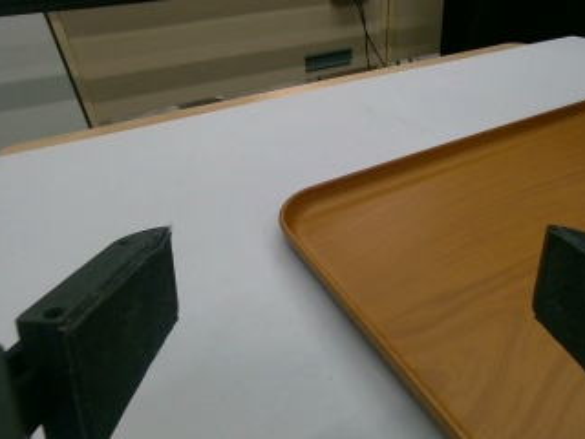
Point (543, 419) or point (255, 48), farther from camera? Format: JSON
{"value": "point (255, 48)"}
Can you measure point (293, 156) to point (244, 368) in centimeters? Format: JSON
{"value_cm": 19.4}
Which is closer to where the photo was taken from, point (401, 161) or point (114, 405)? Format: JSON
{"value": "point (114, 405)"}
What's the length of the vector from point (255, 48) to point (114, 405) in centimeters? Format: JSON
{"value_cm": 147.1}
Depth to point (293, 156), please. In centimeters, please. Format: JSON
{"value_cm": 31.8}
